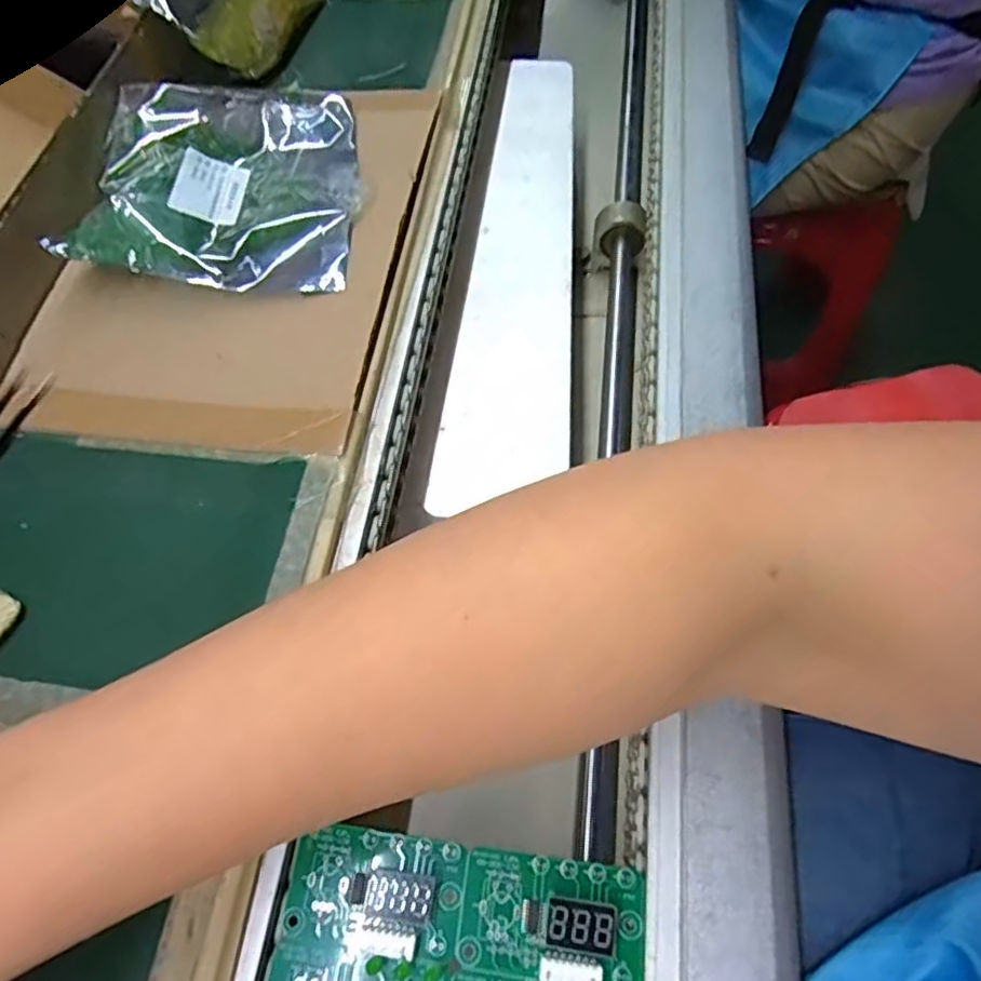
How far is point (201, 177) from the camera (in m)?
0.359
